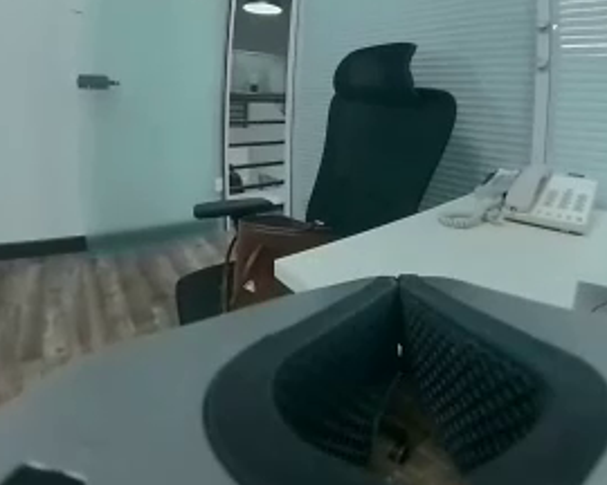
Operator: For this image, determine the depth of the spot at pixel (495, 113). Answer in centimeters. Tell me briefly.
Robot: The distance from the camera to the spot at pixel (495, 113) is 73.2 centimeters.
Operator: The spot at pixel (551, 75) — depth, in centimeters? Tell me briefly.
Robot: In this image, the depth of the spot at pixel (551, 75) is roughly 57.4 centimeters.
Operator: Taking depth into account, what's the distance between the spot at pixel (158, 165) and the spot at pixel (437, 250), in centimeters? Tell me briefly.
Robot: Going straight from the spot at pixel (158, 165) to the spot at pixel (437, 250) covers 210.4 centimeters.
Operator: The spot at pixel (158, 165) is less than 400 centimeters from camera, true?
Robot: yes
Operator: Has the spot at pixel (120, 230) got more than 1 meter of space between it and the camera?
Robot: yes
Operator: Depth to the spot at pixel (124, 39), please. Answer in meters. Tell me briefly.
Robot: Along the camera's viewing axis, the spot at pixel (124, 39) is 1.786 meters out.
